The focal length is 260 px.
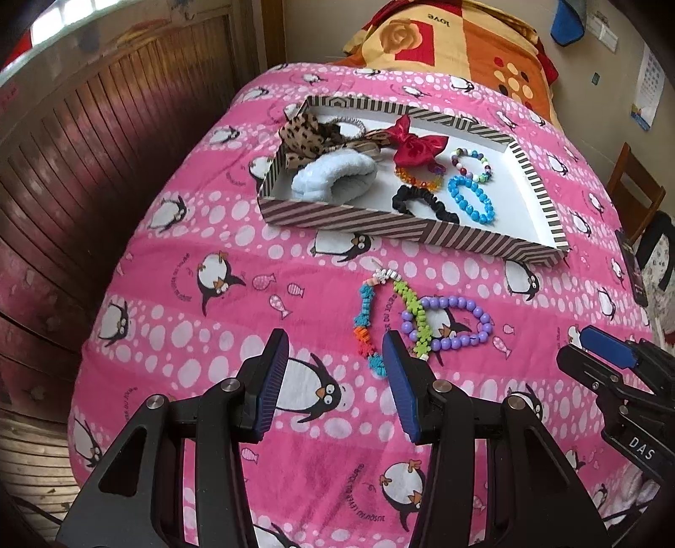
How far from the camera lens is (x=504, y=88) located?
0.375 m

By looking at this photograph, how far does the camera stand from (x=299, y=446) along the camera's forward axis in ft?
0.498

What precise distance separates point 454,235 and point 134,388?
0.311m

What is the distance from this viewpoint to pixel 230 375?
172 mm

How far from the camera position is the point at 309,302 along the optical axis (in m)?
0.205

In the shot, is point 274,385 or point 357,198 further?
point 357,198

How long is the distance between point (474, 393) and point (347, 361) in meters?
0.107

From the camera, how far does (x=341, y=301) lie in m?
0.205

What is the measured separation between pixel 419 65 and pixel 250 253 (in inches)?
20.29

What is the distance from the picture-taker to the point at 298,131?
0.738 ft

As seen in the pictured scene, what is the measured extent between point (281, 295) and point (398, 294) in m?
0.096

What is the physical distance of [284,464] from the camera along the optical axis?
0.473 ft

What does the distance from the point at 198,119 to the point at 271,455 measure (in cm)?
60.7

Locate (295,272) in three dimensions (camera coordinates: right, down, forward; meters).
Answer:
(-0.032, -0.003, 0.217)

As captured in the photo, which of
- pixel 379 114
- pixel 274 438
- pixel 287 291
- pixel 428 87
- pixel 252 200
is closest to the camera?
pixel 274 438

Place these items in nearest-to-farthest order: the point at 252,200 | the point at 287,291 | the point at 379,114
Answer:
the point at 287,291 < the point at 252,200 < the point at 379,114

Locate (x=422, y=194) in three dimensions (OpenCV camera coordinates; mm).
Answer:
(91, -84, 249)

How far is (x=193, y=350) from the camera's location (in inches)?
7.04

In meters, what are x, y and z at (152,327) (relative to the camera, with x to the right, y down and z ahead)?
(-0.158, 0.045, 0.183)

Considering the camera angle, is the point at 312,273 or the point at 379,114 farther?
the point at 379,114

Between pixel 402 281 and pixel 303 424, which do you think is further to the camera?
pixel 402 281

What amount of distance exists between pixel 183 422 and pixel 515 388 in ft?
0.778

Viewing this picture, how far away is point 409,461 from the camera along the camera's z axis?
5.78 inches
